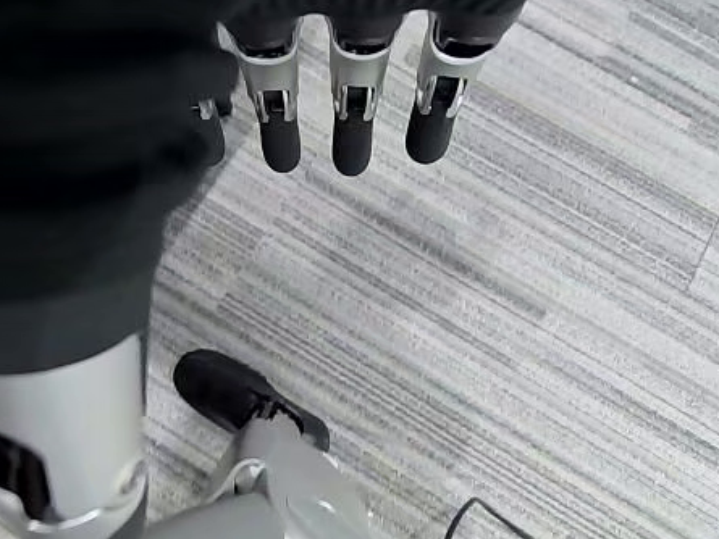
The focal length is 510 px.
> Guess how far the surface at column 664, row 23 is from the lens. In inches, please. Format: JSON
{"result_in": 27.1}
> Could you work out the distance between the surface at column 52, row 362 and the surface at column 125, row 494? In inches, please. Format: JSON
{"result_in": 1.4}
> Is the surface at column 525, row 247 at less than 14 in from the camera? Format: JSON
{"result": false}
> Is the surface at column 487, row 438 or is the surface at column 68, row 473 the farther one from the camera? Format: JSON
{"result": "surface at column 487, row 438"}
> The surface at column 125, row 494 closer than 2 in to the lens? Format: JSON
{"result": false}
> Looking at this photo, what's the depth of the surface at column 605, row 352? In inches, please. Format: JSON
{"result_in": 23.4}
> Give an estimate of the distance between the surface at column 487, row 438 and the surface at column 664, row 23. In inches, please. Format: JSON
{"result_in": 22.3}
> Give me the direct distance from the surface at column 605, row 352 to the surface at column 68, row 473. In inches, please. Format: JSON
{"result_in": 24.2}
